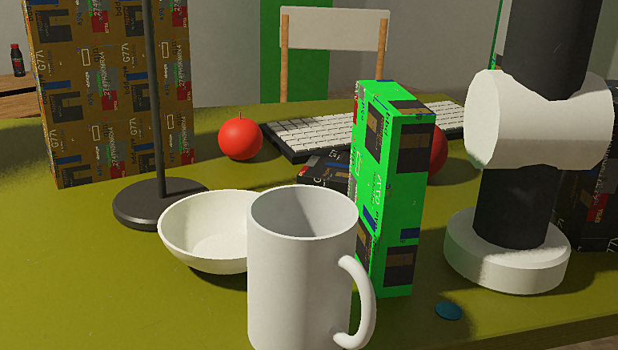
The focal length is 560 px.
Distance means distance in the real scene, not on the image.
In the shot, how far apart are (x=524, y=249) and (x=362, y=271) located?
0.21 m

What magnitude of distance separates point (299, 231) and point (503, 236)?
191 mm

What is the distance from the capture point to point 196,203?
0.57 metres

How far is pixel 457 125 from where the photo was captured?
2.808 ft

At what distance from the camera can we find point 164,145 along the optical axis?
2.299 feet

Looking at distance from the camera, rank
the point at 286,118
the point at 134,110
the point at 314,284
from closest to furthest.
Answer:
the point at 314,284 → the point at 134,110 → the point at 286,118

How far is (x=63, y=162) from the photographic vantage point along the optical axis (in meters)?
0.64

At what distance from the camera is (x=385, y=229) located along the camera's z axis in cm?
46.2

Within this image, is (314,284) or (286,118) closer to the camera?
(314,284)

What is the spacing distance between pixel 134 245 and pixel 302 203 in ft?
0.68

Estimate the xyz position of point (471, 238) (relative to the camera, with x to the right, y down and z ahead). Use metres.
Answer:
(0.152, 0.059, 0.525)

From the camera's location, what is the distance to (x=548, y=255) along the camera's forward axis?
1.650 feet

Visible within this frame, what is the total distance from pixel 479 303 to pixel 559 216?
0.586 ft

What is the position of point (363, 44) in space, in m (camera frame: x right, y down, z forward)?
(0.211, -0.511, 2.172)

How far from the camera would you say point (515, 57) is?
1.492 ft

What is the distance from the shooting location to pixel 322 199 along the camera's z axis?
1.442 ft

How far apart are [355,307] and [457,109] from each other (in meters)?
0.54

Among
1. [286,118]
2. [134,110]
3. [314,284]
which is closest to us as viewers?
[314,284]

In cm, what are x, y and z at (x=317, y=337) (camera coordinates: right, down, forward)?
(0.6, 11.9, 40.7)

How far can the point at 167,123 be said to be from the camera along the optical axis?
691mm

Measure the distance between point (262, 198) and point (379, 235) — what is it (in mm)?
107
